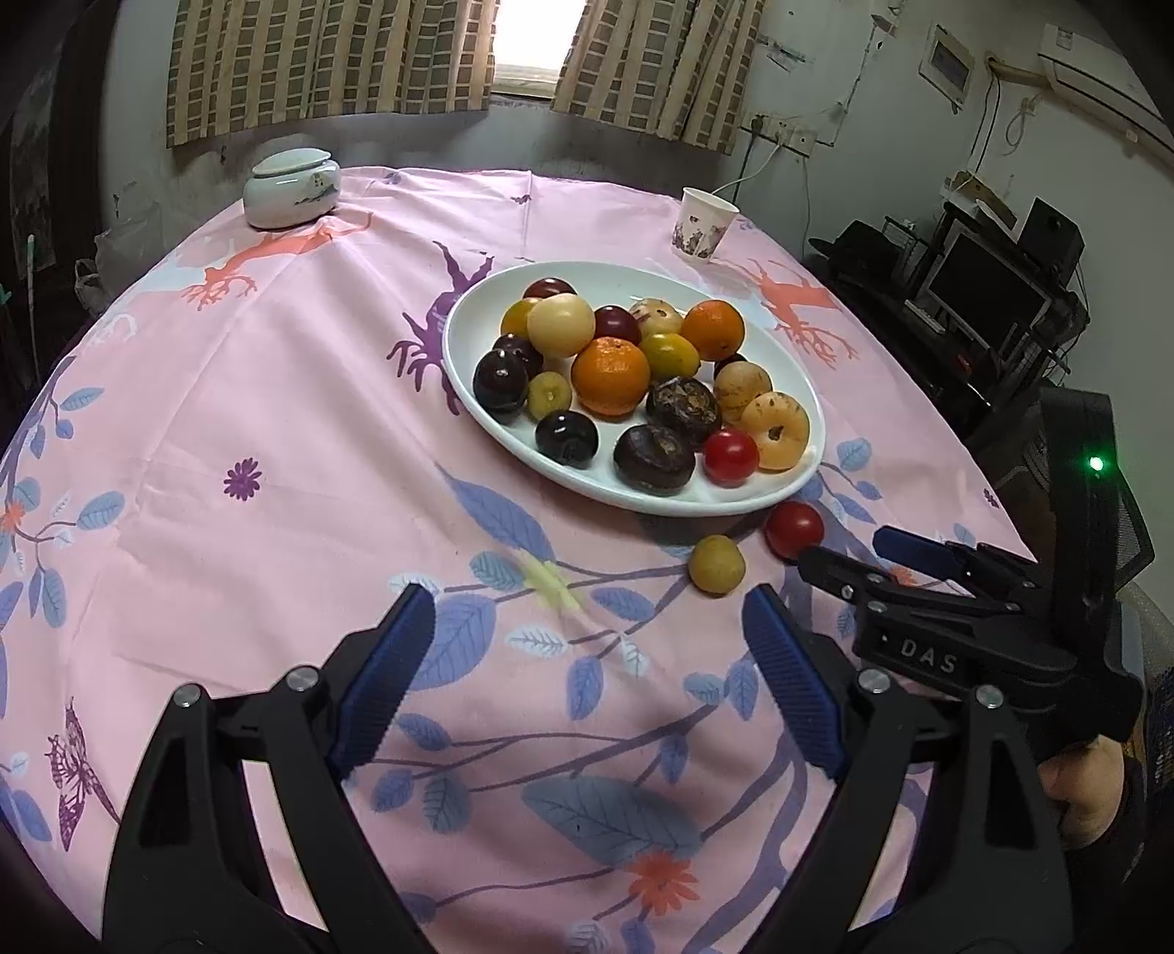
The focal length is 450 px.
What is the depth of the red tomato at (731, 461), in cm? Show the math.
Real span ≈ 3.1 cm
Endpoints: (731, 428), (731, 486)
Apparent span = 486 - 428 = 58 px
Distance = focal length · real span / apparent span = 450 · 3.1 / 58 = 24.1 cm
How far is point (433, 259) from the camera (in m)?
0.371
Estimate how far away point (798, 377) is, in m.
0.308
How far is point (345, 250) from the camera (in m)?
0.352
